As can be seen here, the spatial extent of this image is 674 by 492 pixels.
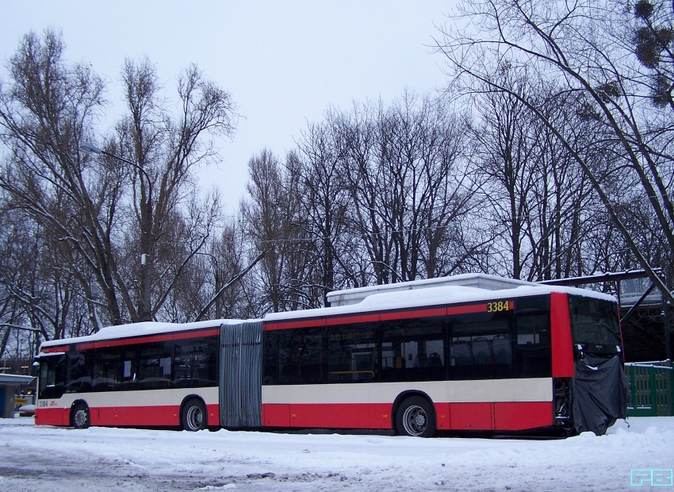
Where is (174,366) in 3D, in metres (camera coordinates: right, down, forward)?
(-4.68, 3.47, 21.06)

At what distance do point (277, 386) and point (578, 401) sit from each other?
784cm

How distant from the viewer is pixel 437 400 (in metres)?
15.7

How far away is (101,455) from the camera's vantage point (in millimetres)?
13406

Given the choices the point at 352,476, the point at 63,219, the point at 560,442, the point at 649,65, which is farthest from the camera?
the point at 63,219

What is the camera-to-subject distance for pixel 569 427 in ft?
45.2

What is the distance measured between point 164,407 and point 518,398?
10.9m

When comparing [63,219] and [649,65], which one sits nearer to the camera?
[649,65]

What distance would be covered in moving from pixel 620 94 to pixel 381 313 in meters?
8.66

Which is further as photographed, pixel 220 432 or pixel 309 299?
pixel 309 299

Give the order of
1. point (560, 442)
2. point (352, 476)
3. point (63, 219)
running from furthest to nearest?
point (63, 219) > point (560, 442) > point (352, 476)

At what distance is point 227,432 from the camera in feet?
59.2

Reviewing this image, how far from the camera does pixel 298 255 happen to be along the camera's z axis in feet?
126

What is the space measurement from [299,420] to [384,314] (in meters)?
3.61

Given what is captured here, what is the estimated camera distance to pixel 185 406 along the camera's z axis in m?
20.7

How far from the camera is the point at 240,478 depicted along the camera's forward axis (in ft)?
32.9

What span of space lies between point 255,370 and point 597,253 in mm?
18826

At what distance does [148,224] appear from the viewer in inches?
1251

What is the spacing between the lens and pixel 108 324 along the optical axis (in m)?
47.9

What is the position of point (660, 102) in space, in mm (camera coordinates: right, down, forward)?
(8100, -3588, 18281)

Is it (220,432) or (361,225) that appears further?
(361,225)

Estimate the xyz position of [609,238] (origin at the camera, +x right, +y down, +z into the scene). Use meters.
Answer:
(11.23, -0.31, 30.08)

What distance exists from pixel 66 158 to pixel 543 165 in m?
20.5
